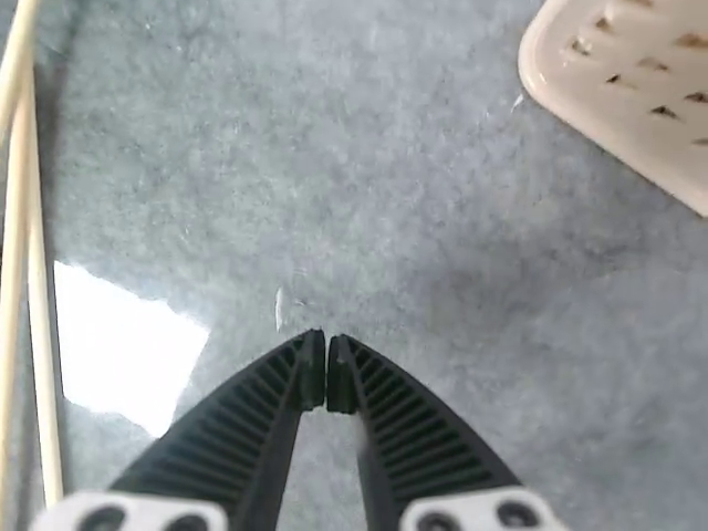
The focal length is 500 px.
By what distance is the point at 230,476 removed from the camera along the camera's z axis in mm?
84

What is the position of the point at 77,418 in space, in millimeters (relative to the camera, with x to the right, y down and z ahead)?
(-104, 55, 181)

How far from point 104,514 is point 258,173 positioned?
0.125m

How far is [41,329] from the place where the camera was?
0.583 feet

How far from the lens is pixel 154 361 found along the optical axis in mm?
180

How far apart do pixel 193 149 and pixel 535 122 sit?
0.396 feet

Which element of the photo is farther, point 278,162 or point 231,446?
point 278,162

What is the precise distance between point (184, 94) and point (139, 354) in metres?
0.093

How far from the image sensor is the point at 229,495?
0.080 meters

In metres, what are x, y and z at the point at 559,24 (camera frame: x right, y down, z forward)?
(0.059, -0.073, 0.152)

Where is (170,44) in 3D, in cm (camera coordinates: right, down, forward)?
(-6.7, -7.7, 17.3)

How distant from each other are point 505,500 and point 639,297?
0.132 metres

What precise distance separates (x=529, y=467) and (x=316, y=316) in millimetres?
95

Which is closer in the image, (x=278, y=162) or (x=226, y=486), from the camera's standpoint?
(x=226, y=486)

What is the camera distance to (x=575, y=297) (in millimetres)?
180

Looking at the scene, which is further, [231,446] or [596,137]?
[596,137]

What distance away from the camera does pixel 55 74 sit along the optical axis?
0.569 feet

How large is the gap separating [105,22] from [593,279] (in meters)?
0.193

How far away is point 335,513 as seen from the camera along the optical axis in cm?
18.4

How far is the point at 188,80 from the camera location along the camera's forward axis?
0.571ft

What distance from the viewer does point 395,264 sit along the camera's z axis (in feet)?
0.586
